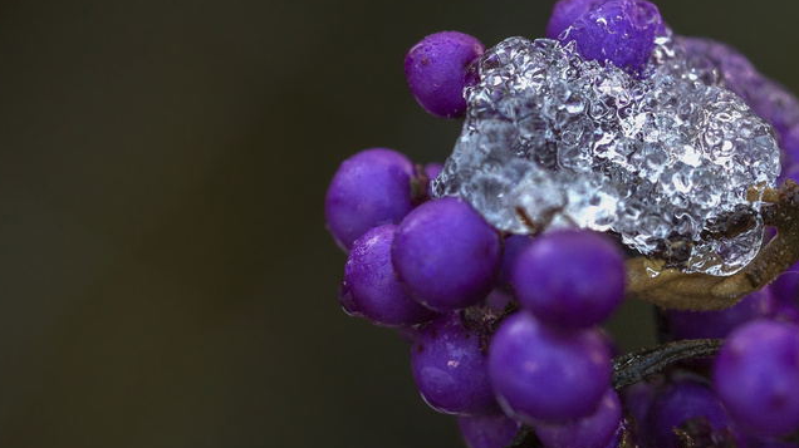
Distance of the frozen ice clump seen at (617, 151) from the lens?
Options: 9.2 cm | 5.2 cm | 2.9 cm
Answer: 5.2 cm
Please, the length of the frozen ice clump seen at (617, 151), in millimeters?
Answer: 11 mm
